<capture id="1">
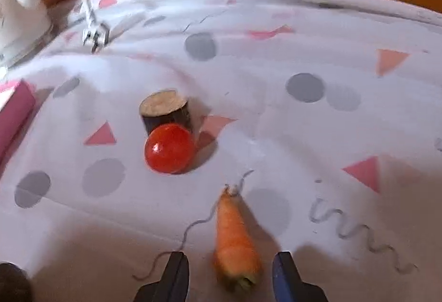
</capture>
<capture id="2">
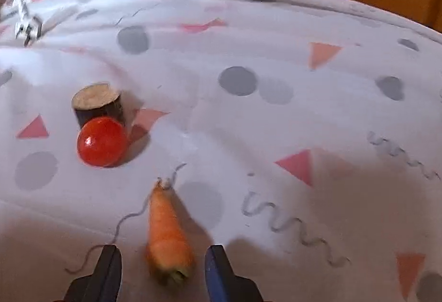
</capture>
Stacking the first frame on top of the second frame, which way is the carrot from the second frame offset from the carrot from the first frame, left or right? left
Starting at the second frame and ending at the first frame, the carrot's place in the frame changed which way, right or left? right
